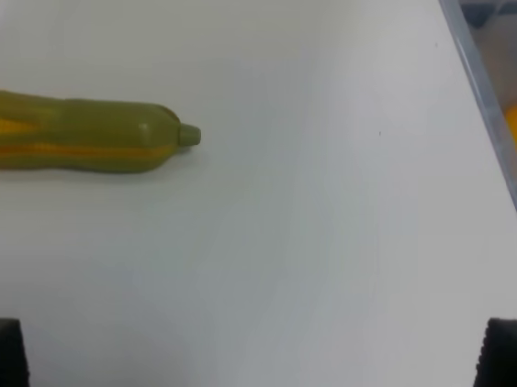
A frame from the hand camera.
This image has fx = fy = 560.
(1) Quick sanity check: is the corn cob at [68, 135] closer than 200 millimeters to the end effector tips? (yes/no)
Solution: No
